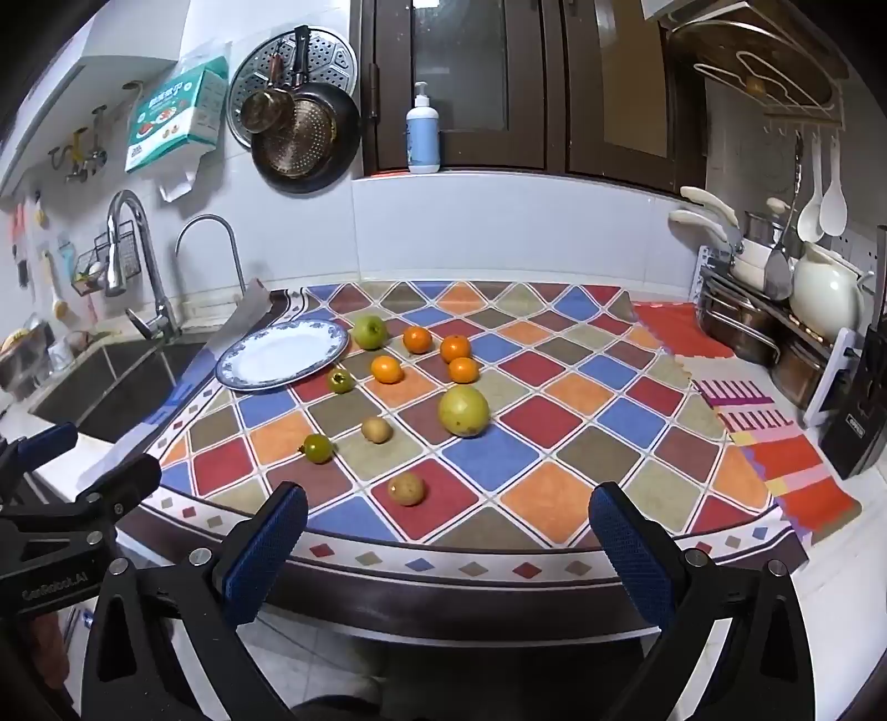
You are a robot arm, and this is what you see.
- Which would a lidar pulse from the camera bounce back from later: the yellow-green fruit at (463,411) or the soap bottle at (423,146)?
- The soap bottle.
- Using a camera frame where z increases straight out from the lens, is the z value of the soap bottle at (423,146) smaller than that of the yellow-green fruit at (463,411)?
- No.
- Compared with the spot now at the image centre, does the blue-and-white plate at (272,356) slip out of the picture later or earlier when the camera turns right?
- Earlier.
